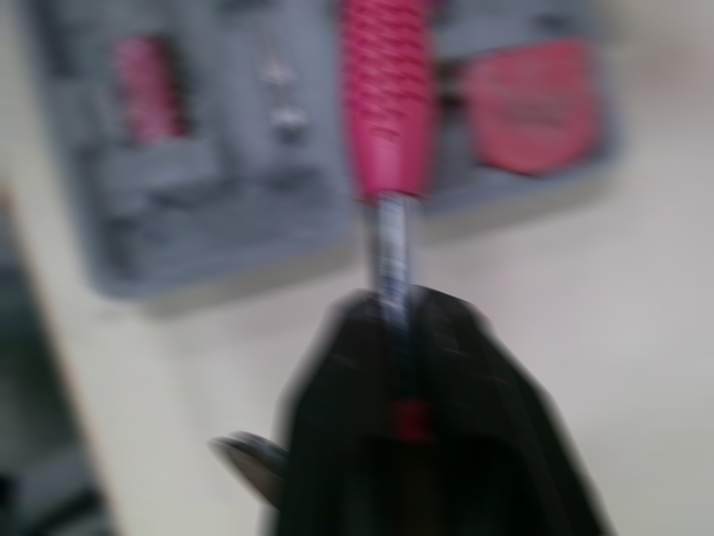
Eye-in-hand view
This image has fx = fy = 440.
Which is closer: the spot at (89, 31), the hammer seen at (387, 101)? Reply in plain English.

It's the hammer seen at (387, 101).

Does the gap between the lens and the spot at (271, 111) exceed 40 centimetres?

No

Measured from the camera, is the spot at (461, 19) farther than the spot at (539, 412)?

Yes

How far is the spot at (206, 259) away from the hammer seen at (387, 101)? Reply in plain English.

About 12.3 centimetres, straight-line.

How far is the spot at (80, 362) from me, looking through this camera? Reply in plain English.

Depth: 20.7 centimetres.

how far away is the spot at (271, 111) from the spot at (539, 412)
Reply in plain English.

Roughly 17.3 centimetres.

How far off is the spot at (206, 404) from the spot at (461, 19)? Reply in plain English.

About 21.4 centimetres apart.

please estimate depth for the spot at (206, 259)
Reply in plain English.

Roughly 19.3 centimetres.

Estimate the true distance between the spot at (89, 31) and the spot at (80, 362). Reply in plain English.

About 15.2 centimetres, straight-line.

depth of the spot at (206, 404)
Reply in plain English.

20.7 centimetres from the camera.

